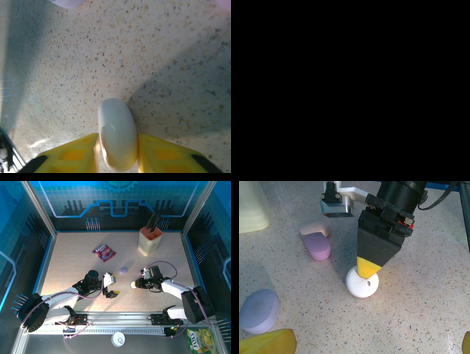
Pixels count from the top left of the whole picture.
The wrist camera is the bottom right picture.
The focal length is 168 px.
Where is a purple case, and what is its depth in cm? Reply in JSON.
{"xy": [317, 247], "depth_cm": 29.3}
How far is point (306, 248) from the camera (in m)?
0.33
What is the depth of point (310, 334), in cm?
22.0
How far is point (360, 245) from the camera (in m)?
0.21
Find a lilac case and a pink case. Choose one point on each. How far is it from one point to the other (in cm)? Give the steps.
Lilac case: pixel (258, 310), depth ≈ 21.0 cm
Pink case: pixel (314, 228), depth ≈ 32.8 cm
Gap across the image ≈ 14.2 cm
Depth gap = 32.8 - 21.0 = 11.8 cm
Total distance = sqrt(gap across the image^2 + depth gap^2) = sqrt(14.2^2 + 11.8^2) = 18.5 cm
